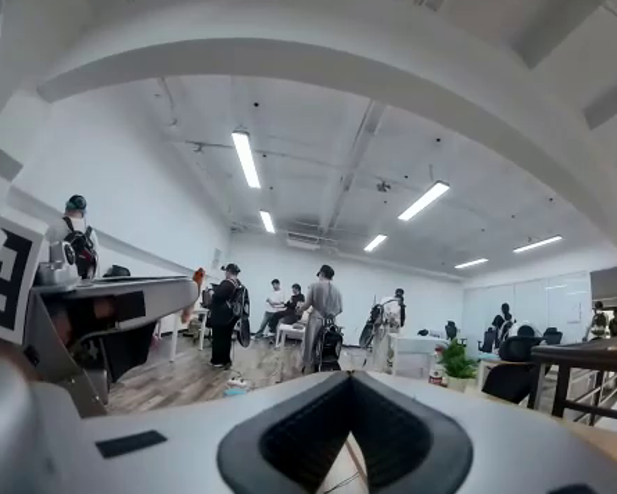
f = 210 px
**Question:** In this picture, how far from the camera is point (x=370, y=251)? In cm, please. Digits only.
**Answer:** 628

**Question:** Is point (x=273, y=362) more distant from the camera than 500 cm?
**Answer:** No

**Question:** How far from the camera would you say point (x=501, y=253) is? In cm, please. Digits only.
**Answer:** 467

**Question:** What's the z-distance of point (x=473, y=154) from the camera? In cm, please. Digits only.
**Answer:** 262

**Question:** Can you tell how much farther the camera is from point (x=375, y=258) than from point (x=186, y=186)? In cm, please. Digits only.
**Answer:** 218

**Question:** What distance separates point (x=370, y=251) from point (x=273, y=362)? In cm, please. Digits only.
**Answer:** 425

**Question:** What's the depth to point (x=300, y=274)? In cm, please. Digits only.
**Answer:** 627

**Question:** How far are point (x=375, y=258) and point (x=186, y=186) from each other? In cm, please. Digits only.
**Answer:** 522

